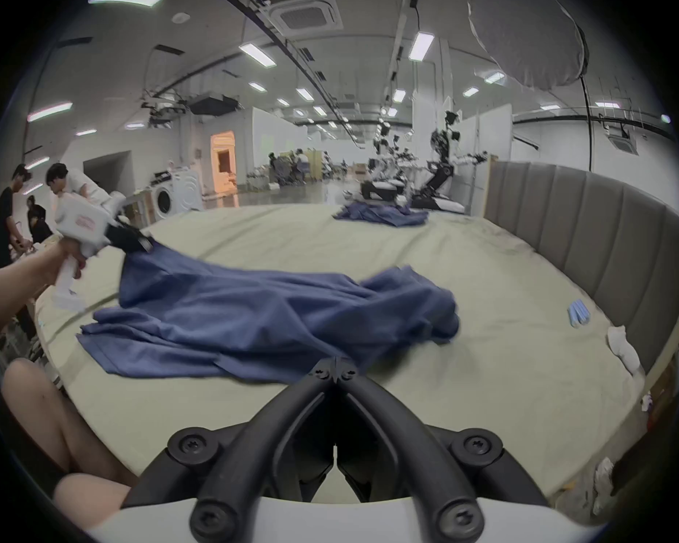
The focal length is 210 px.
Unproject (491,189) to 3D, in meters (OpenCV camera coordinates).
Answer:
(0.806, -0.434, 0.853)

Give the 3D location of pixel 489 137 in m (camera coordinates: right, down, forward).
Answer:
(2.137, -1.918, 2.038)

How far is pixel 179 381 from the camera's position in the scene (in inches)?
6.38

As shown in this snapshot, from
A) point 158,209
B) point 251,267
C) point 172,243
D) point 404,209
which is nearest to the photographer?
point 251,267

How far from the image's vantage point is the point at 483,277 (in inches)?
15.19

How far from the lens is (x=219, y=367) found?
189mm

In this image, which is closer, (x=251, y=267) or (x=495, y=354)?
(x=495, y=354)

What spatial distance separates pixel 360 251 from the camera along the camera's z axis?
49.1cm

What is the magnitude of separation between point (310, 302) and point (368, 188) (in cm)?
411.3

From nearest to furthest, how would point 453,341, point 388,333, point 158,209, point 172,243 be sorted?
point 388,333
point 453,341
point 172,243
point 158,209

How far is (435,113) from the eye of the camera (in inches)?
172.13

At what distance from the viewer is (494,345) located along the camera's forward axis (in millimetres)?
222

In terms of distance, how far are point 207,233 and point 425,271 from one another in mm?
708

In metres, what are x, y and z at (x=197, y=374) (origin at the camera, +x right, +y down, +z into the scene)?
(-0.157, 0.113, 0.175)

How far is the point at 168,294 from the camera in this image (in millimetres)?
258

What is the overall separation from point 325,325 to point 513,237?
2.964 feet

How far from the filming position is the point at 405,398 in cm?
17.3

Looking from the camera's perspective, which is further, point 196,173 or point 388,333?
point 196,173

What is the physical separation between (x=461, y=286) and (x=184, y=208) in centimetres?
328.6

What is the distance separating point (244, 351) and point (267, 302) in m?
0.060

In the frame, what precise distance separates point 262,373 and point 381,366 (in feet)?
0.416

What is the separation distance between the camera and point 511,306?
29.4 cm
